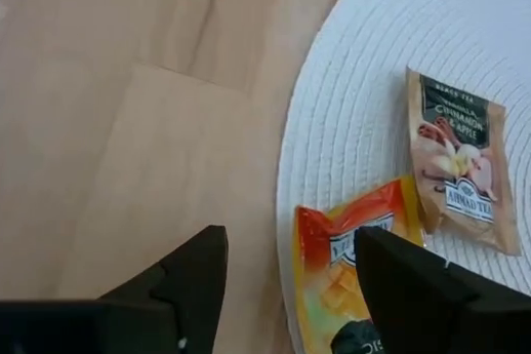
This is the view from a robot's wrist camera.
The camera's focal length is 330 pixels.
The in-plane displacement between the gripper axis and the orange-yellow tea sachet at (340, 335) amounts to 18mm to the right and 38mm down.
